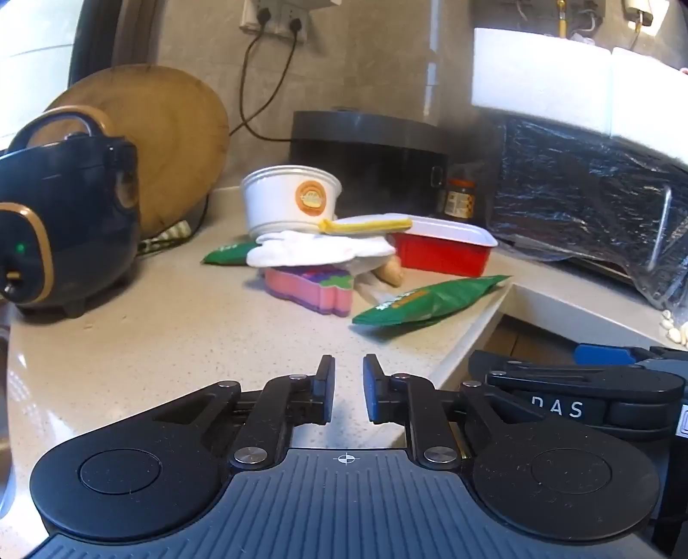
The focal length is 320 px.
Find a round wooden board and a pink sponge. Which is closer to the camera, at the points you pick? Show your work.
Round wooden board: pixel (172, 142), depth ≈ 43.7 cm
Pink sponge: pixel (310, 290), depth ≈ 31.4 cm
Compare the depths: 31.4 < 43.7
Answer: pink sponge
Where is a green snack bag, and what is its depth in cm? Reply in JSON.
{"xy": [425, 301], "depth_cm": 29.9}
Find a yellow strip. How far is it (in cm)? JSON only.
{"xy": [365, 225], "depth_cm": 34.3}
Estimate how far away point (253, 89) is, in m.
0.620
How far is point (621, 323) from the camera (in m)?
0.334
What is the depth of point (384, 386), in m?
0.110
